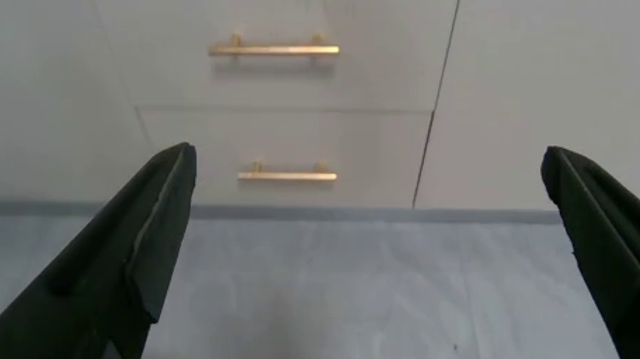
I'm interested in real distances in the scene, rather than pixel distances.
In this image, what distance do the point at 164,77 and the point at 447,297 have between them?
57.6cm

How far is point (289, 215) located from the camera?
921 mm

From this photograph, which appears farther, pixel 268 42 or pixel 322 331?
pixel 322 331

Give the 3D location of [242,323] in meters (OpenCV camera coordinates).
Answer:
(-0.131, 0.243, 0.790)

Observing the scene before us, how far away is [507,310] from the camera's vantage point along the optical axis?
78.0cm

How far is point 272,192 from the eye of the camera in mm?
786

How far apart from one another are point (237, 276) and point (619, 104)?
669mm

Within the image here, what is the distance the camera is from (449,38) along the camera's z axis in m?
0.540

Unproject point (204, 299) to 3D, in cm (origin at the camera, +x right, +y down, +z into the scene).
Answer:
(-20.3, 21.1, 82.3)

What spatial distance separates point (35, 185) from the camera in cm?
81.2

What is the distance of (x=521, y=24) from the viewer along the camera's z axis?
20.58 inches

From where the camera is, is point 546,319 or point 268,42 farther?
point 546,319

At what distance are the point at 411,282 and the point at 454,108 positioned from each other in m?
0.342

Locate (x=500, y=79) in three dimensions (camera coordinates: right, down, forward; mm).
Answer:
(234, -131, 585)

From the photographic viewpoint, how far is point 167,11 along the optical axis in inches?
20.76

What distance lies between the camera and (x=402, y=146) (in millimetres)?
687

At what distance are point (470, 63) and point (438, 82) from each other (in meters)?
0.046

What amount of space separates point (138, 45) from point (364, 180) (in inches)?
15.18

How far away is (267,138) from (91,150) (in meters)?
0.281

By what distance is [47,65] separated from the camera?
1.965ft
